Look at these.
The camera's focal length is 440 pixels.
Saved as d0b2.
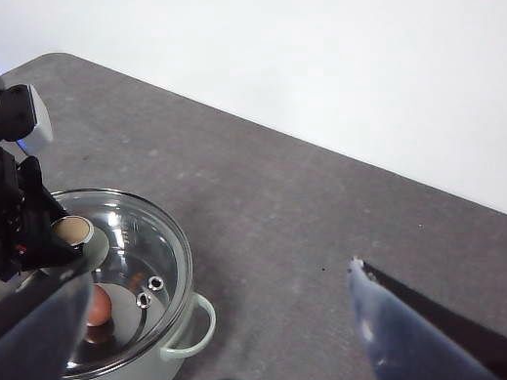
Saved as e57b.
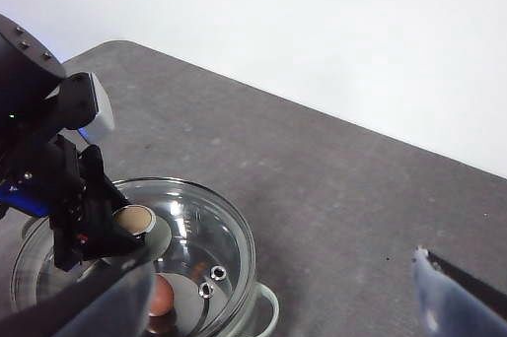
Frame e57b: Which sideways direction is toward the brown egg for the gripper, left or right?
left
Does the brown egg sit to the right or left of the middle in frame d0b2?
left
